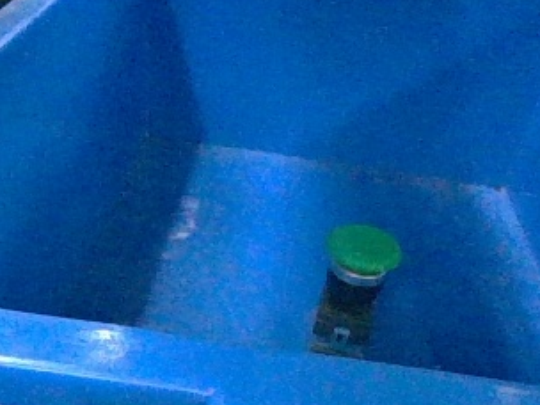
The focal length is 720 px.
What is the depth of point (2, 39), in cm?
27.9
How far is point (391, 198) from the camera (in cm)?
57.9
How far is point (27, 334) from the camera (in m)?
0.14
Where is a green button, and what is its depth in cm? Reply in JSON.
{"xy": [363, 249], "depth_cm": 36.3}
